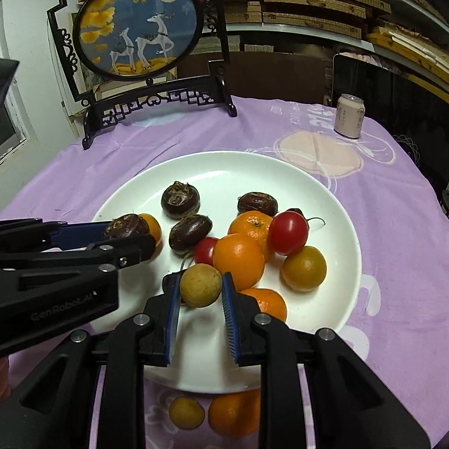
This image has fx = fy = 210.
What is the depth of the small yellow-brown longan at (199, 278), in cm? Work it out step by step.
Real size ~ 2.4 cm
Edges: (198, 263), (202, 307)
Apparent size = sqrt((202 - 198)**2 + (307 - 263)**2) = 44 px
Depth = focal length * real size / apparent size = 210 * 2.4 / 44 = 11.5 cm
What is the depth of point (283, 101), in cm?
51.7
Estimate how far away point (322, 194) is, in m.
0.20
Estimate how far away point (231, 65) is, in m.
0.89
